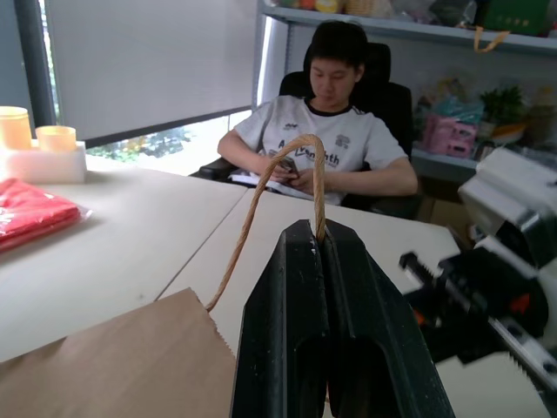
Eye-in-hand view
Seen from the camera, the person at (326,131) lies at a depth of 42.6 in.
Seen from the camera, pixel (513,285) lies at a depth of 6.8 in.
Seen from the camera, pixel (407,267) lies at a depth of 9.3 in.
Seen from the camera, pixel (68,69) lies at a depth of 35.3 in.
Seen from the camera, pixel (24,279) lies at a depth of 15.1 in.
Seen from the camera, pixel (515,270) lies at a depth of 7.1 in.
